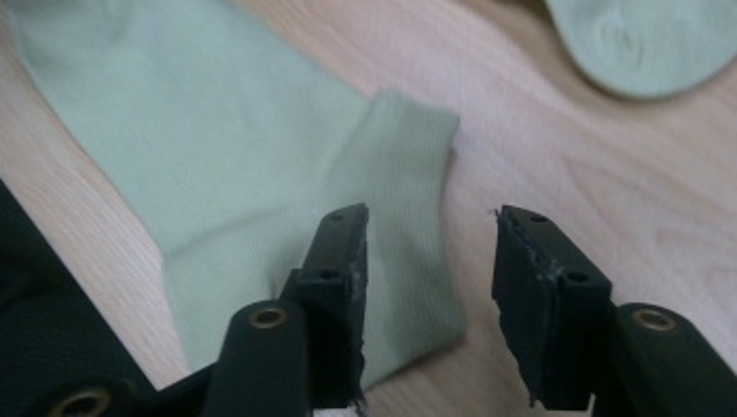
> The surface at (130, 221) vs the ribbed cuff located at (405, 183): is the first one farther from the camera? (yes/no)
Yes
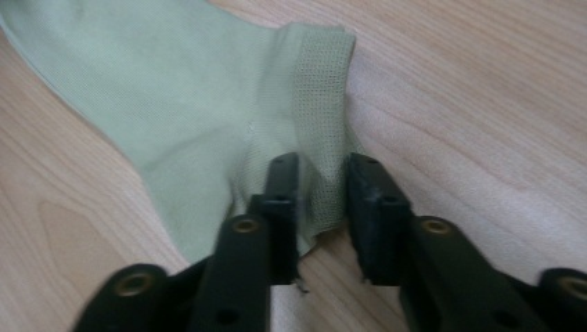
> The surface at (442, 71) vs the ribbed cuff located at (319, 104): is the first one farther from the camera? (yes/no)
Yes
